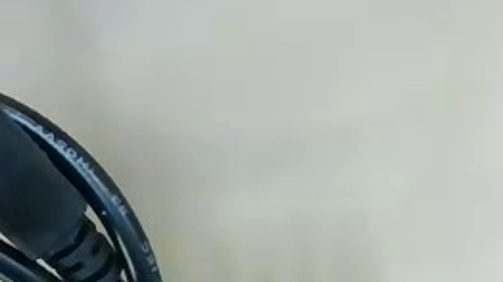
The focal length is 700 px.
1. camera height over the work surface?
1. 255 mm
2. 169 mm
1
